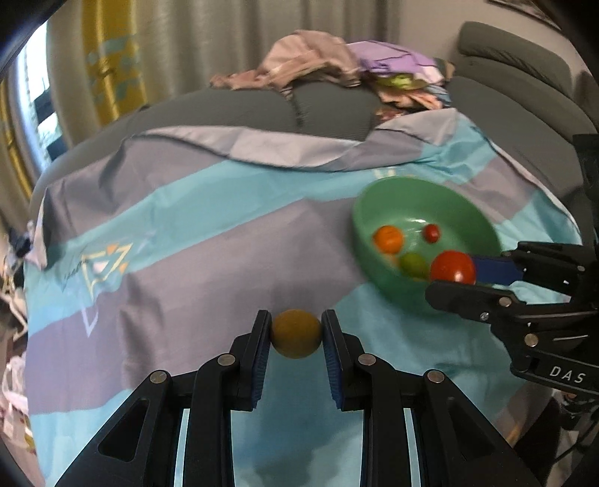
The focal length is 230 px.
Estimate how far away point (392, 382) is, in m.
0.063
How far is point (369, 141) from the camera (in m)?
0.504
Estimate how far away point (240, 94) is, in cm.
43.3
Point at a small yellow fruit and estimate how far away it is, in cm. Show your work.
Location: (296, 333)
Edge pixels: (295, 359), (297, 309)
Size in pixels = √((297 − 295)² + (359 − 309)²) = 50 px
Physical size ≈ 2.4 cm
Depth = focal length × physical size ÷ size in pixels = 230 × 2.4 ÷ 50 = 11.0 cm
